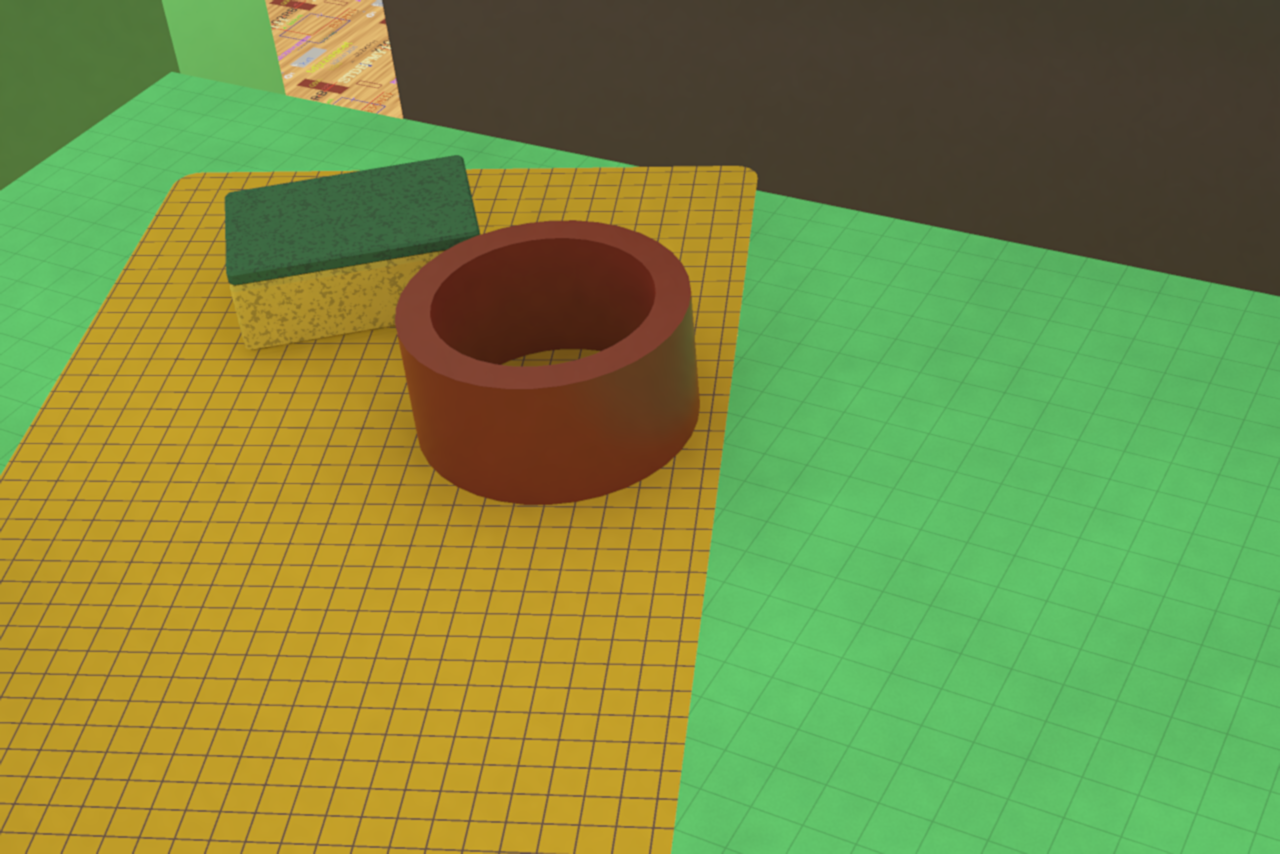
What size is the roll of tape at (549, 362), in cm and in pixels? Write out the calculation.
Real size ≈ 9.6 cm
Endpoints: (406, 377), (695, 347)
Size in pixels = √((695 − 406)² + (377 − 347)²) = 291 px
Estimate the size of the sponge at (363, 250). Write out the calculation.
Real size ≈ 9.3 cm
Endpoints: (226, 274), (479, 230)
Size in pixels = √((479 − 226)² + (274 − 230)²) = 257 px
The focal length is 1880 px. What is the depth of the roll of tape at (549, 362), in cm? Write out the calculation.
Distance = focal length × real size / size in pixels = 1880 × 9.6 / 291 = 62.0 cm
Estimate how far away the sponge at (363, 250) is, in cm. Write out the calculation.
Distance = focal length × real size / size in pixels = 1880 × 9.3 / 257 = 68.0 cm
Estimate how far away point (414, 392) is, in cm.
62.3
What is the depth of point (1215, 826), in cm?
49.4
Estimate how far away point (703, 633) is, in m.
0.566
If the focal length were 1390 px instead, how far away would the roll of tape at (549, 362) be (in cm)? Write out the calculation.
Distance = focal length × real size / size in pixels = 1390 × 9.6 / 291 = 45.9 cm
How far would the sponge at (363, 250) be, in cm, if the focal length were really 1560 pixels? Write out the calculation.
Distance = focal length × real size / size in pixels = 1560 × 9.3 / 257 = 56.5 cm
